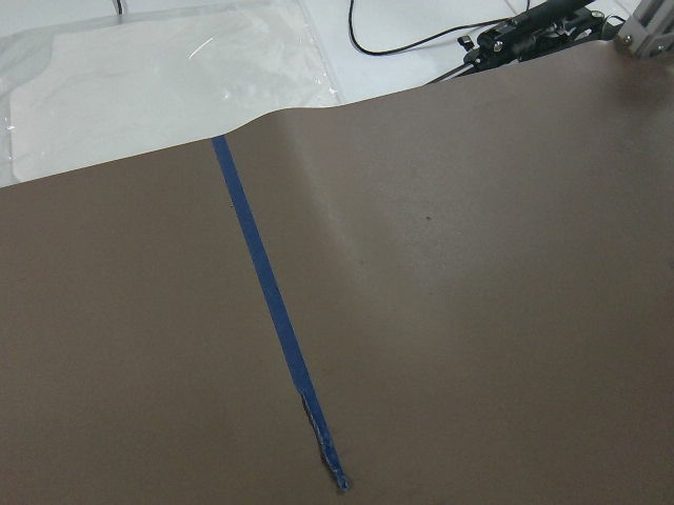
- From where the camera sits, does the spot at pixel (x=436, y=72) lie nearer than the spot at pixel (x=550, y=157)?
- No.
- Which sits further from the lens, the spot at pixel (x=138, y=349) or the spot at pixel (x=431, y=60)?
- The spot at pixel (x=431, y=60).
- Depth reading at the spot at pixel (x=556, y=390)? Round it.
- Approximately 30 centimetres.
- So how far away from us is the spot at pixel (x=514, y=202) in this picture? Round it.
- Approximately 36 centimetres.
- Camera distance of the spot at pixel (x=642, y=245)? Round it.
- Approximately 35 centimetres.
